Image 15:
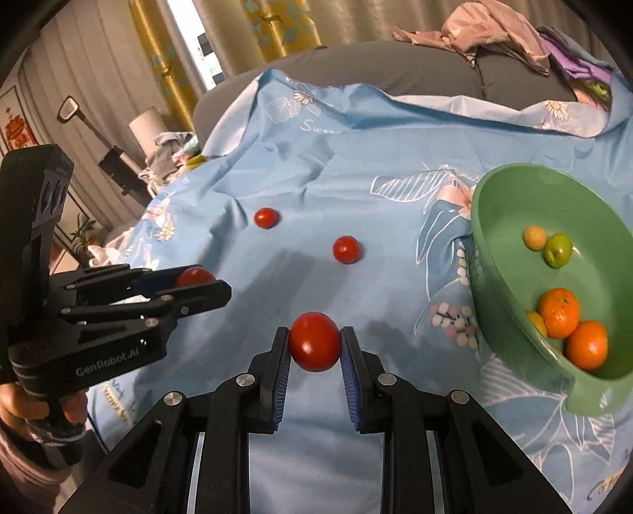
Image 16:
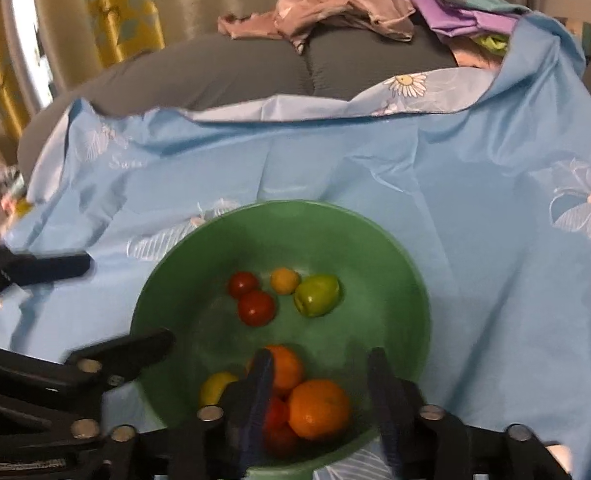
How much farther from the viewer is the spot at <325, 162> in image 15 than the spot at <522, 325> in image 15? Roughly 27.2 cm farther from the camera.
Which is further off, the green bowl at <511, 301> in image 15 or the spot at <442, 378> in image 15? My answer is the spot at <442, 378> in image 15.
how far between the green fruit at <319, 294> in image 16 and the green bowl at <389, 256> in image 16 Somewhere around 6.6 cm.
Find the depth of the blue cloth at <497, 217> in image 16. That's 32.8 cm.
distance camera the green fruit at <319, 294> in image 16 The depth is 24.3 cm.
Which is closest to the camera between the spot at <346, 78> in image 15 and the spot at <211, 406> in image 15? The spot at <211, 406> in image 15 is nearer the lens.
